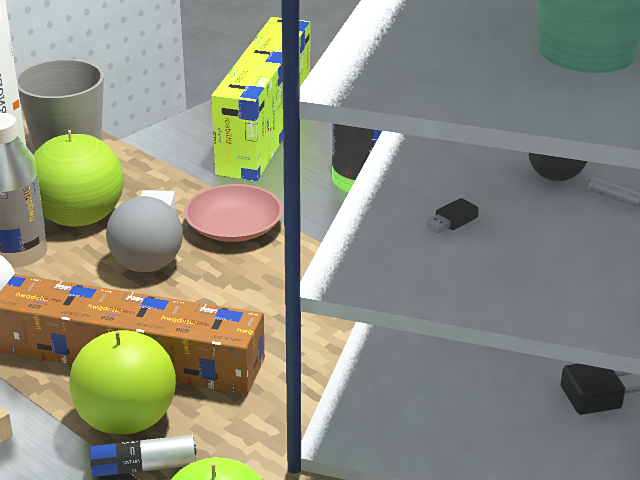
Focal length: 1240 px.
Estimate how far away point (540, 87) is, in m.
0.711
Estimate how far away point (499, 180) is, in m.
0.889
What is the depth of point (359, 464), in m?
0.841
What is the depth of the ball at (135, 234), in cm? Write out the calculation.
Physical size ≈ 6.2 cm
Endpoints: (106, 234), (182, 234)
Apparent size = 182 − 106 = 76 px
Distance = focal length × physical size / apparent size = 1240 × 6.2 / 76 = 101.2 cm
